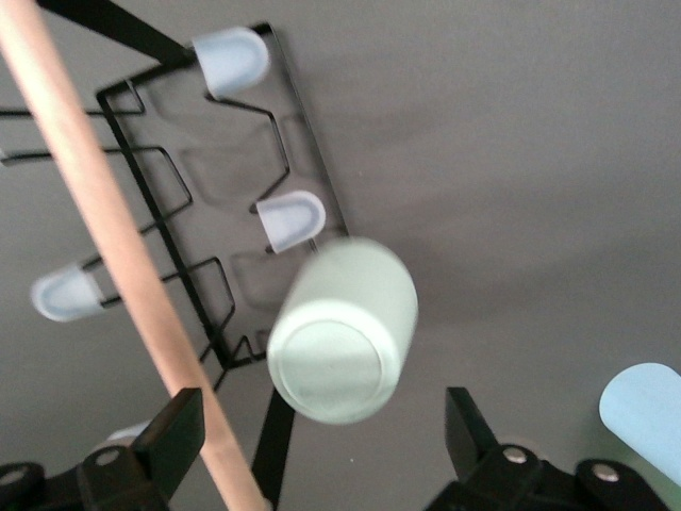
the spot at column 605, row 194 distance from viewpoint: 0.321 meters
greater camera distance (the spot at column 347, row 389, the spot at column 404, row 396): the spot at column 404, row 396
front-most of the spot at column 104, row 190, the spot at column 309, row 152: the spot at column 104, row 190
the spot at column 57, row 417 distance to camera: 0.354 meters
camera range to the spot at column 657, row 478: 0.393 meters
